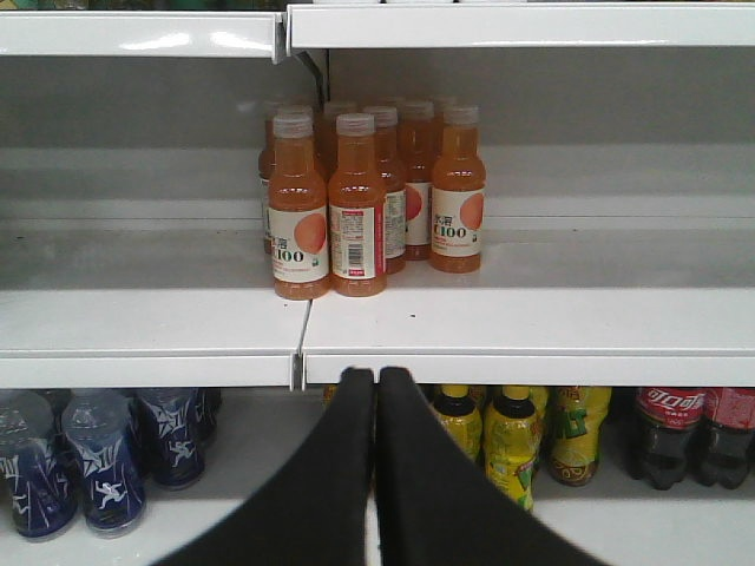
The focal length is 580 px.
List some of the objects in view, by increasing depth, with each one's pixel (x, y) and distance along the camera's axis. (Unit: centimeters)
1. orange juice bottle: [297, 193]; 60.6 cm
2. orange juice bottle: [356, 190]; 61.2 cm
3. orange juice bottle: [283, 110]; 61.2 cm
4. orange juice bottle: [327, 143]; 63.8 cm
5. dark blue bottle: [96, 422]; 66.1 cm
6. orange juice bottle: [393, 172]; 66.3 cm
7. yellow drink bottle: [512, 439]; 66.3 cm
8. yellow drink bottle: [453, 408]; 66.6 cm
9. orange juice bottle: [459, 176]; 67.4 cm
10. yellow drink bottle: [478, 393]; 68.5 cm
11. dark blue bottle: [43, 497]; 69.4 cm
12. orange juice bottle: [415, 133]; 69.9 cm
13. orange juice bottle: [440, 103]; 71.1 cm
14. orange juice bottle: [267, 157]; 71.4 cm
15. cola bottle: [665, 419]; 73.3 cm
16. yellow drink bottle: [578, 414]; 73.6 cm
17. cola bottle: [726, 433]; 73.7 cm
18. dark blue bottle: [172, 441]; 76.3 cm
19. dark blue bottle: [205, 413]; 83.2 cm

